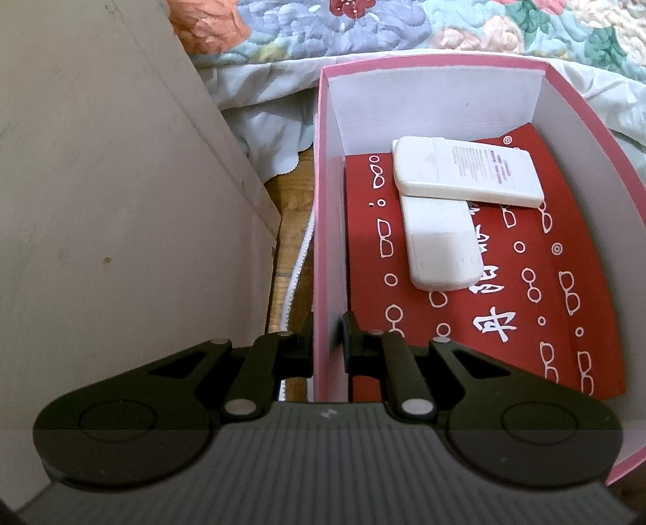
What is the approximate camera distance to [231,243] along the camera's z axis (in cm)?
19.4

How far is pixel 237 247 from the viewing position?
0.201 metres

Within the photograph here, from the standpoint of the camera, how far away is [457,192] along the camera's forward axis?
20.9 centimetres

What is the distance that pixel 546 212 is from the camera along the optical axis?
19.1 centimetres

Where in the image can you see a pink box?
(325, 250)

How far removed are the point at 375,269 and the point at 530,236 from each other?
122 mm

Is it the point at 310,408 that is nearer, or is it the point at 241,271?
the point at 310,408

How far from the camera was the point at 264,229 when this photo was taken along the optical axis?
9.66 inches

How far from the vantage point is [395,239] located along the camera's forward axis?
0.218 meters

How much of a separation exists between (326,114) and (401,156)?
72 mm

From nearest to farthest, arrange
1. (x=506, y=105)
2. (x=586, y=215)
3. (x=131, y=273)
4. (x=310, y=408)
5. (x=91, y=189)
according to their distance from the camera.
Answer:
(x=310, y=408), (x=91, y=189), (x=131, y=273), (x=586, y=215), (x=506, y=105)

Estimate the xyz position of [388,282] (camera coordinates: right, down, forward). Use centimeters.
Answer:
(4.2, 2.1, 20.8)

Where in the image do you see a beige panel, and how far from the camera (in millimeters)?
[113,201], 99 millimeters

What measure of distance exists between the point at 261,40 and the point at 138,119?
0.125 m

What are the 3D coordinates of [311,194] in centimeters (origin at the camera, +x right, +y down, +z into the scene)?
(-1.7, -5.8, 29.6)

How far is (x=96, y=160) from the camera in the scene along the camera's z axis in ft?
0.289

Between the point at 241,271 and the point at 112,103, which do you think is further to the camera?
the point at 241,271

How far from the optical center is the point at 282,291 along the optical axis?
252 mm

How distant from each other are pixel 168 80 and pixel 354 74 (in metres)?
0.145
